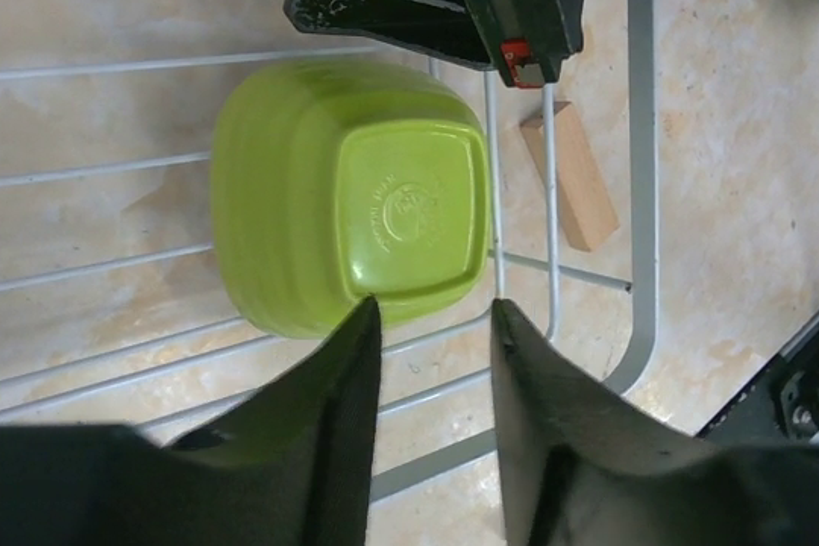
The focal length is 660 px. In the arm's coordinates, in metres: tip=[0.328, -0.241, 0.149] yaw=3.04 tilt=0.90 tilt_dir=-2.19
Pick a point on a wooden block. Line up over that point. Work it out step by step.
Wooden block: pixel (589, 216)
Where the gripper would land: (337, 274)
Offset right in the image ~ 0.164 m
Offset up in the image ~ 0.004 m
Image right, in the arm's axes = (cos(yaw), sin(yaw)) = (cos(3.04), sin(3.04)) = (-0.995, 0.101)
Image up, in the arm's axes = (-sin(yaw), cos(yaw)) = (-0.101, -0.995)
Move = offset right * image right + offset up * image up = 0.164 * (-0.995, 0.101) + 0.004 * (-0.101, -0.995) = (-0.164, 0.013) m
Goal = tip + move = (0.328, -0.241) + (-0.164, 0.013) = (0.164, -0.228) m
Length of the move = sqrt((-0.164)**2 + 0.013**2) = 0.165 m
Lined up already (within 0.02 m)? 0.165 >= 0.02, so no
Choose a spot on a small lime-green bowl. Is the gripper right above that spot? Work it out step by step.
Small lime-green bowl: pixel (352, 211)
Where the gripper would land: (337, 274)
Offset right in the image ~ 0.005 m
Offset up in the image ~ 0.019 m
Image right, in the arm's axes = (cos(yaw), sin(yaw)) = (cos(3.04), sin(3.04)) = (-0.995, 0.101)
Image up, in the arm's axes = (-sin(yaw), cos(yaw)) = (-0.101, -0.995)
Move = offset right * image right + offset up * image up = 0.005 * (-0.995, 0.101) + 0.019 * (-0.101, -0.995) = (-0.007, -0.018) m
Goal = tip + move = (0.328, -0.241) + (-0.007, -0.018) = (0.321, -0.259) m
Length of the move = sqrt((-0.007)**2 + (-0.018)**2) = 0.019 m
Lined up (within 0.02 m)? 0.019 < 0.02, so yes
